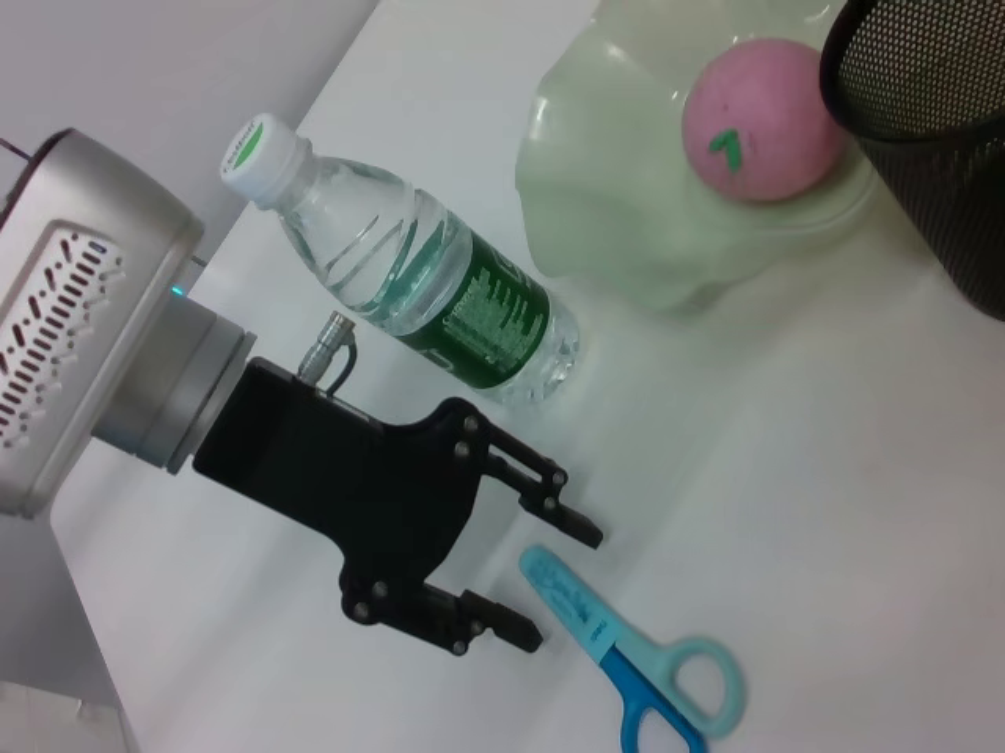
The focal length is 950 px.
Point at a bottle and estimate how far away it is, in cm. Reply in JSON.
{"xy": [423, 275], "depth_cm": 39.1}
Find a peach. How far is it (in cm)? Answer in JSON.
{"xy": [765, 120], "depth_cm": 37.0}
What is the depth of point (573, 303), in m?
0.47
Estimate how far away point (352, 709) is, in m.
0.44
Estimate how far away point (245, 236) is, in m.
0.79
